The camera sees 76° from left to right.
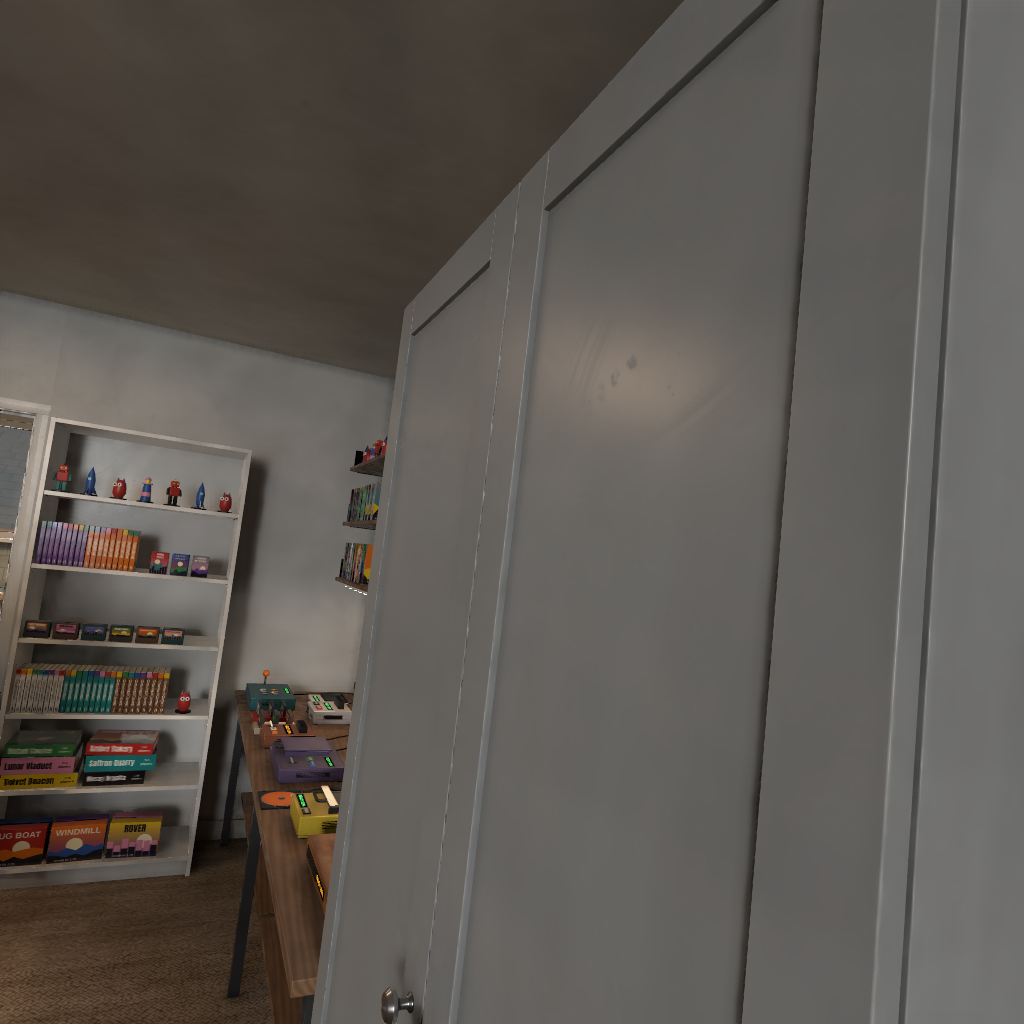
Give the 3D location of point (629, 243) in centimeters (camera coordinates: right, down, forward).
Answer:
(9.9, -22.5, 55.2)

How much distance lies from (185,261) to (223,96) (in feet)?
3.630

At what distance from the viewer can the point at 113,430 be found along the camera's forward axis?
287.8 cm

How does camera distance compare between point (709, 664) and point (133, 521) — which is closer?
point (709, 664)

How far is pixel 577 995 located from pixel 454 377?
0.715m

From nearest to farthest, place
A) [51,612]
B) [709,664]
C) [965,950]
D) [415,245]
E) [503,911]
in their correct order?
[965,950] < [709,664] < [503,911] < [415,245] < [51,612]

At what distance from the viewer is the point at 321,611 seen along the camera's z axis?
141.51 inches

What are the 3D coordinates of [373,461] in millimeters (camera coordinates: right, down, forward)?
(-655, -239, 3108)

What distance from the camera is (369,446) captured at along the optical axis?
3.730m

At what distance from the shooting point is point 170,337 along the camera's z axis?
331.6cm

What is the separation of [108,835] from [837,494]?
3.479m

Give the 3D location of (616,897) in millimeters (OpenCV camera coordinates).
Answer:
(71, 264, 450)

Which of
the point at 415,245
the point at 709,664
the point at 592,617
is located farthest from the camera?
the point at 415,245

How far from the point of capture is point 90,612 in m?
3.114

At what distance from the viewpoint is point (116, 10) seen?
128.8 centimetres

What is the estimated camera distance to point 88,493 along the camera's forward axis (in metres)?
2.885

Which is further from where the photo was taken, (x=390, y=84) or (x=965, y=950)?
(x=390, y=84)

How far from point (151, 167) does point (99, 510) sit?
6.163 ft

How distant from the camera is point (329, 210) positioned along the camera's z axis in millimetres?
1964

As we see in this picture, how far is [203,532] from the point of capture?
10.919ft

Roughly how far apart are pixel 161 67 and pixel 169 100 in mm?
115

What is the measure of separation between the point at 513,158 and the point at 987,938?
1.700 meters
